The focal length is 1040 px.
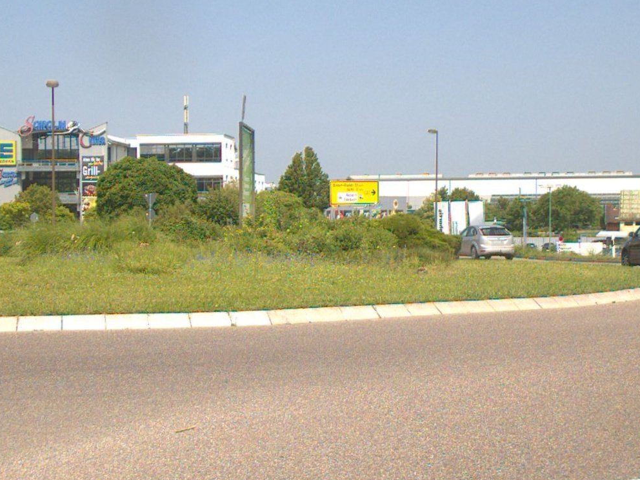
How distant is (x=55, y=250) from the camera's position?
20.1 meters

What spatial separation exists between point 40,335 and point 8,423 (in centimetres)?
448

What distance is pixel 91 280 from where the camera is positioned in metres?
16.3

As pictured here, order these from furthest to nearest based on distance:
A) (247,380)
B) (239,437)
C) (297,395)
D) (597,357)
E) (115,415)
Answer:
(597,357) > (247,380) > (297,395) > (115,415) > (239,437)

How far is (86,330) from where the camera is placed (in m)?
12.2

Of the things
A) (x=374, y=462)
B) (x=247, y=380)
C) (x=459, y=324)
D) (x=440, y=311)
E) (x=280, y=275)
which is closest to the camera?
(x=374, y=462)

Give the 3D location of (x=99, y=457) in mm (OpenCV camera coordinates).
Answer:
(-1365, 1285, 6454)

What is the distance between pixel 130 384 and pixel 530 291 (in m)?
8.51

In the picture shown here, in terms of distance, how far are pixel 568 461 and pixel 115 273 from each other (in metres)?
12.0

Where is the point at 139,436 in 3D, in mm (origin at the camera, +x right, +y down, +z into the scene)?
(-1212, 1251, 6979)

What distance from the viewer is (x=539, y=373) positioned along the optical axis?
944 centimetres

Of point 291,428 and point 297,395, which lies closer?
point 291,428

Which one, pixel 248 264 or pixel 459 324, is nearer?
pixel 459 324

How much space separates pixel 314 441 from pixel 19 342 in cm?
537

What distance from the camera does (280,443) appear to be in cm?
675

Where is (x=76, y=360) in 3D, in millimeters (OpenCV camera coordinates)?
(-2335, 1099, 9991)

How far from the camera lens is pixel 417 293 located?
14.9 metres

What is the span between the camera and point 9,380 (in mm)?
9030

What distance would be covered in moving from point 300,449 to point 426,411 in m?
1.28

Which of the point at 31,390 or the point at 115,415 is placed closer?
the point at 115,415

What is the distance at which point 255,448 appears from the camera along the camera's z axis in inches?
265

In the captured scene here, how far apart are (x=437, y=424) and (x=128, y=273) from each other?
10641 millimetres

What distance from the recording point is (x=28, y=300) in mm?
13656
